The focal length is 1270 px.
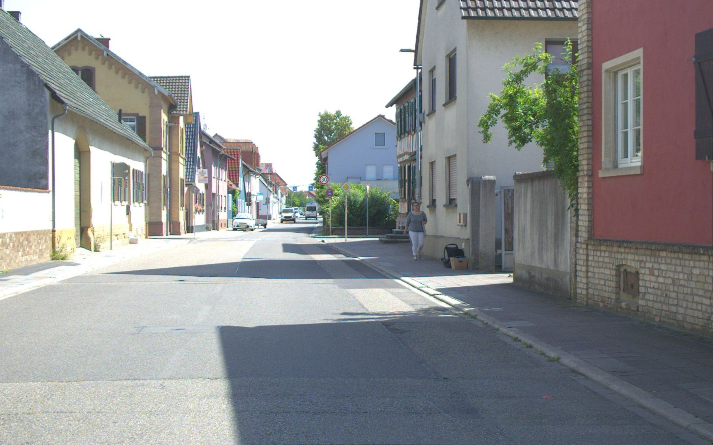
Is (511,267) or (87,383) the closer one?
(87,383)

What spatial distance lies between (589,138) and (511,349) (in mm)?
5751

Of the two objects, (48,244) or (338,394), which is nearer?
(338,394)

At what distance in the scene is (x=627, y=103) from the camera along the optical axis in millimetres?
17593

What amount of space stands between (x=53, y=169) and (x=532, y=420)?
28003 millimetres

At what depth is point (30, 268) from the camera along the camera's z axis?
29.9 metres

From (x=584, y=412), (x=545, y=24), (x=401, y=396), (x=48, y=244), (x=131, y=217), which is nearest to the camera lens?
(x=584, y=412)

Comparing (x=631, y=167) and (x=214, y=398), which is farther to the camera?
(x=631, y=167)

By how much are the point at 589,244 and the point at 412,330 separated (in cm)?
440

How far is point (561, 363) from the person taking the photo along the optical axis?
12510 mm

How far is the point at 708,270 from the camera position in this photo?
1389 cm

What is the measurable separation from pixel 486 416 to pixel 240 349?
467 cm

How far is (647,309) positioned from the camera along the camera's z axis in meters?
15.9

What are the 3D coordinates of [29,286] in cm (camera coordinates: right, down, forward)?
(-613, 128, 2399)

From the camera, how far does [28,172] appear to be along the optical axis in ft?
116

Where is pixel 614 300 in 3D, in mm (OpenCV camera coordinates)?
(3548, 1118, 17347)

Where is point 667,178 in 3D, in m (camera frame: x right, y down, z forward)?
(3.83, -0.48, 15.55)

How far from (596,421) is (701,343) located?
4.70 metres

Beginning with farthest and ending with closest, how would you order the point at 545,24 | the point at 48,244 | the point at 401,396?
the point at 48,244 > the point at 545,24 > the point at 401,396

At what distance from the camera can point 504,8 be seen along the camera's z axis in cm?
2973

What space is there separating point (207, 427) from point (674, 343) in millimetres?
6610

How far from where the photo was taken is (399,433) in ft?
28.2

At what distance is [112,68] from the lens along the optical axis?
238ft
